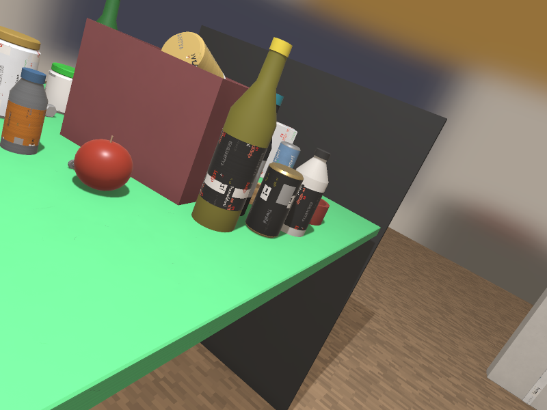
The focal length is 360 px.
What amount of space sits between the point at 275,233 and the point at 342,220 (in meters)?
0.371

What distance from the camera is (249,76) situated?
1299 millimetres

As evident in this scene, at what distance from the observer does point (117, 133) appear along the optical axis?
0.637 meters

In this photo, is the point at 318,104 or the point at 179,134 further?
the point at 318,104

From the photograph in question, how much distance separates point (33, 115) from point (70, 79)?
0.315 metres

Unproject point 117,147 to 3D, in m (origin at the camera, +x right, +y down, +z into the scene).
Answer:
(-0.228, -0.083, 0.522)

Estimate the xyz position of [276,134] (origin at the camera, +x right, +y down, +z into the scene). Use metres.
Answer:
(0.009, -0.195, 0.995)

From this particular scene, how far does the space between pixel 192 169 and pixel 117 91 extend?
0.656 feet

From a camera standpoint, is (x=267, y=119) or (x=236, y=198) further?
(x=236, y=198)

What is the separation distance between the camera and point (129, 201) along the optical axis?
54.4cm

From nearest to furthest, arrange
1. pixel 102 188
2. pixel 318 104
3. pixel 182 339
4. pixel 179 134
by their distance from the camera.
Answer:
pixel 182 339 → pixel 102 188 → pixel 179 134 → pixel 318 104

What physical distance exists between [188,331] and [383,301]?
251.3 cm

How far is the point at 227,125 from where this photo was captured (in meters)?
0.537

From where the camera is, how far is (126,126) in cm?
62.8

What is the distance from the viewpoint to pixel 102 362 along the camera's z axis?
0.895 feet

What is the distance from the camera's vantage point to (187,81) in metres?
0.570

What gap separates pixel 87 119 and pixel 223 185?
31.6cm

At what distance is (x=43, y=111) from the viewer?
1.781 feet

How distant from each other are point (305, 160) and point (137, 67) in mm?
703

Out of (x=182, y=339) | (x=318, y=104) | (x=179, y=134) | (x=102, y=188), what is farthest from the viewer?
(x=318, y=104)

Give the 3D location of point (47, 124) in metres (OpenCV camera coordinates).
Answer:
(-0.454, -0.163, 0.719)

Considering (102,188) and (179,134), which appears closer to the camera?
(102,188)

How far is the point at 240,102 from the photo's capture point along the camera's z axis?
528 mm
